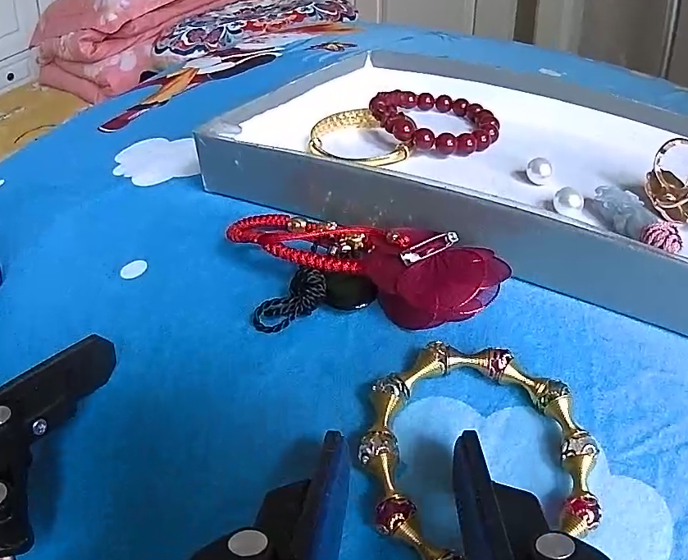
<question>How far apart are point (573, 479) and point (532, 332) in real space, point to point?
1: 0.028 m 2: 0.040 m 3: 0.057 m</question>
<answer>3</answer>
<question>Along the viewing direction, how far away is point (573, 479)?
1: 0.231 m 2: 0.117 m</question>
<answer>2</answer>
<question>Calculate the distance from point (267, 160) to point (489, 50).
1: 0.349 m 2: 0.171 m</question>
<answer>1</answer>
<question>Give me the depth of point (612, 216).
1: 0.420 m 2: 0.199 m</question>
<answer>2</answer>
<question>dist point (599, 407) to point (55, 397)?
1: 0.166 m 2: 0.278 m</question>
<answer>1</answer>
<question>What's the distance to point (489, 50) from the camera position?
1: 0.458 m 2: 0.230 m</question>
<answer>1</answer>
